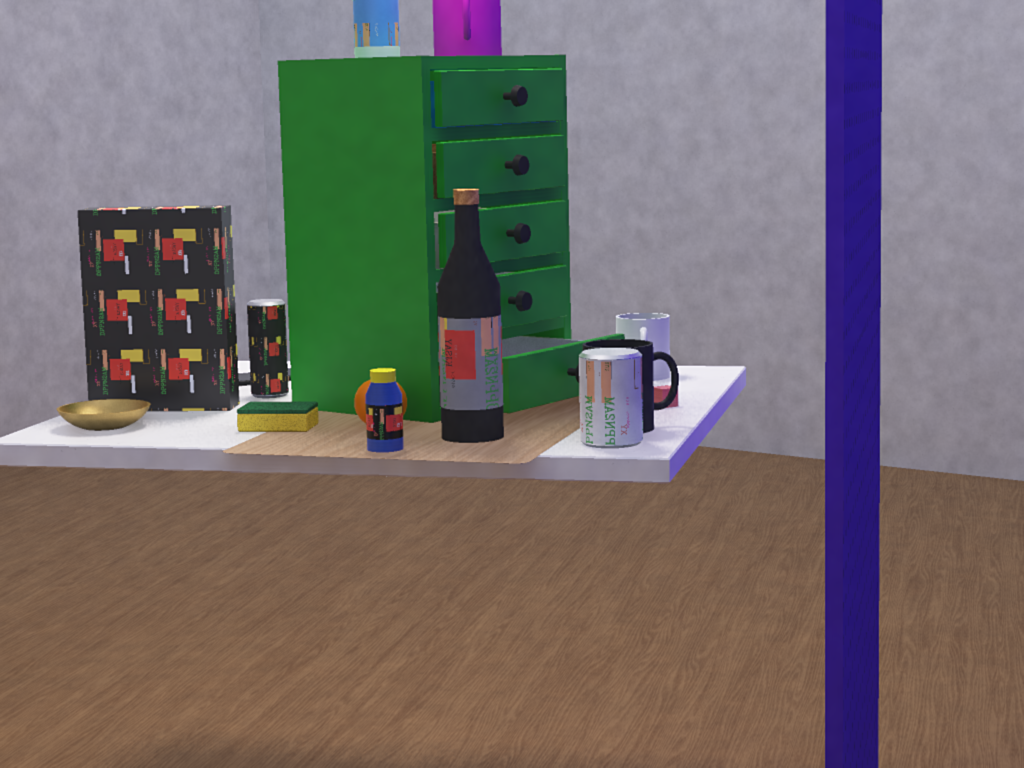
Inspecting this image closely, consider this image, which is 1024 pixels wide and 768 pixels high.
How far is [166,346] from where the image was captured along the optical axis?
2.618 metres

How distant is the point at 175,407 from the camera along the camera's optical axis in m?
2.630

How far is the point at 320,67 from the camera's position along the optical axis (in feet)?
8.273

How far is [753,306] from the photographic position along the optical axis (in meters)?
5.575

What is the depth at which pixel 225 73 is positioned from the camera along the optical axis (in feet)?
21.202

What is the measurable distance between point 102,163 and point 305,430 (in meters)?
3.833

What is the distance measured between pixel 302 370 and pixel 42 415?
353.2 centimetres

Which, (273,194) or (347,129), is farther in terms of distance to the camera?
(273,194)

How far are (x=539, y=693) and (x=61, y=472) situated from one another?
2517 millimetres

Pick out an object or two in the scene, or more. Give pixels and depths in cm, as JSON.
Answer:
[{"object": "can", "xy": [611, 398], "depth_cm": 228.0}, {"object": "box", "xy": [160, 306], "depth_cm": 261.0}]

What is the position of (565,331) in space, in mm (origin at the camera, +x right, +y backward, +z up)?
(74, -2714, 73)

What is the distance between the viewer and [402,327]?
2499mm

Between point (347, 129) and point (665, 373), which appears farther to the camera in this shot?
point (665, 373)

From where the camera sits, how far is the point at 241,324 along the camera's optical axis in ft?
21.679

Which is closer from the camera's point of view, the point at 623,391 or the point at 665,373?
the point at 623,391

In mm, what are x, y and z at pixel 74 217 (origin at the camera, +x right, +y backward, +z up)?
(-1340, -5996, 510)

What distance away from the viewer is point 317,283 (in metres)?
2.576

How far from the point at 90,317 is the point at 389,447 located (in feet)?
1.815
